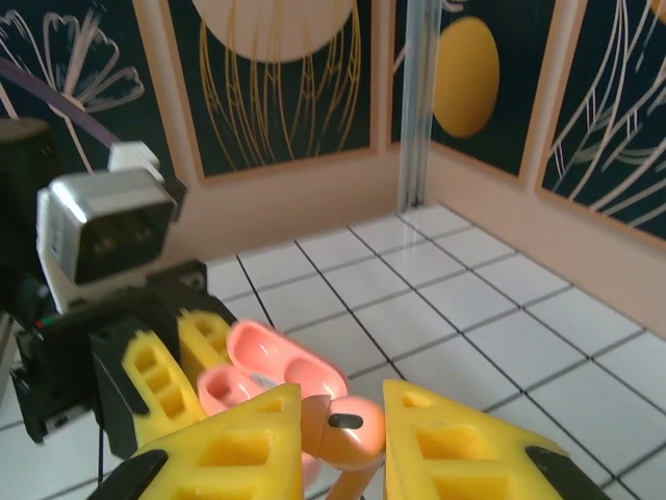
greater camera distance (the wireless bluetooth earbuds at column 349, row 429, pixel column 104, row 156) - pixel column 104, row 156
distance the wireless bluetooth earbuds at column 349, row 429 to the case at column 265, row 376 - 93 mm
real distance pixel column 323, row 305 to pixel column 348, row 113 - 361 mm
estimated depth of pixel column 531, row 264 - 615 mm
pixel column 116, row 107 compared to the case at column 265, row 376, nearer - the case at column 265, row 376
pixel column 323, row 305 depth (from camera) - 555 mm
